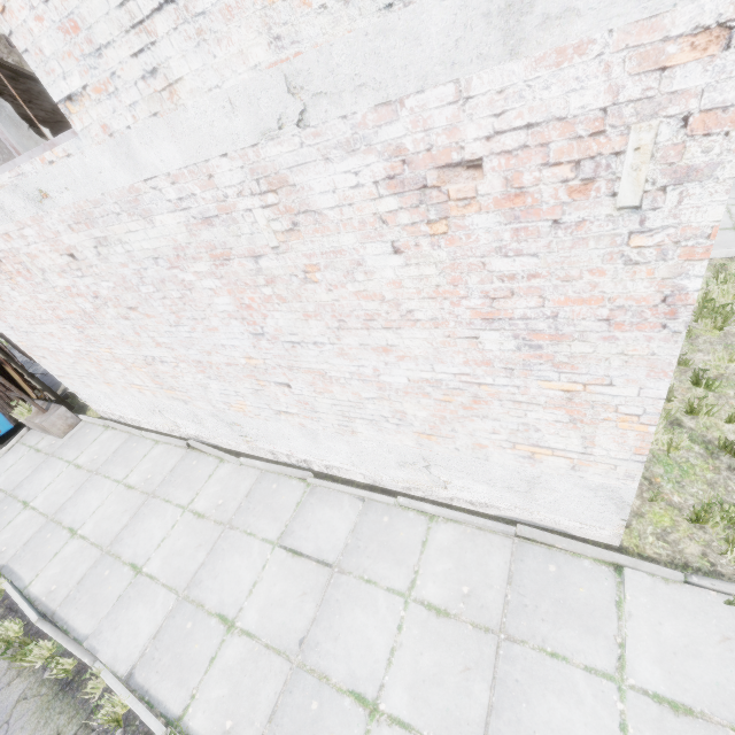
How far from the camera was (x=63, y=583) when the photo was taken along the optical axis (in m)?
5.76

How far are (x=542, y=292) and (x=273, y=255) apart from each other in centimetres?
199

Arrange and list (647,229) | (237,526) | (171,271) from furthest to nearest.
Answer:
(237,526) → (171,271) → (647,229)

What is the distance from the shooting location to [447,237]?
2.25 m

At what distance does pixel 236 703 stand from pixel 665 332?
5247mm

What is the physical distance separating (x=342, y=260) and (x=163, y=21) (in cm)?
161

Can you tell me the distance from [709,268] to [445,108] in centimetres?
739

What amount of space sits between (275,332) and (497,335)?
213cm

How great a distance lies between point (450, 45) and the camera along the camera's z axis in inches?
63.7

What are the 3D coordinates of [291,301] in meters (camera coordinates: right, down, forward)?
(-0.67, -0.58, 3.24)

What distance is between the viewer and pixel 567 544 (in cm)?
395

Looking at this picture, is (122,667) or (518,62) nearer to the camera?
(518,62)

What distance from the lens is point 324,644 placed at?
13.4 feet

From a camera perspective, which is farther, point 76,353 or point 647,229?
point 76,353

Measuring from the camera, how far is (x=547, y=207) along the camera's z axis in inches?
75.4

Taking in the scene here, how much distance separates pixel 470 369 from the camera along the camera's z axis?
2955 millimetres

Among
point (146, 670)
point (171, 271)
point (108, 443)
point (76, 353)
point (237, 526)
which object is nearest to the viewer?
point (171, 271)

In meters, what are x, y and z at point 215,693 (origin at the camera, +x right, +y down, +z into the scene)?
(-1.68, 3.60, 4.06)

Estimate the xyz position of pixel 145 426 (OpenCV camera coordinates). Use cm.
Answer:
(-491, 131, 812)

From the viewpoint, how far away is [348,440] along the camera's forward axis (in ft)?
15.4

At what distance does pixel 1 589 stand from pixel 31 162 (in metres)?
6.76

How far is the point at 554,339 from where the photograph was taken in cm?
245

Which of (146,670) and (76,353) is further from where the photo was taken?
(76,353)
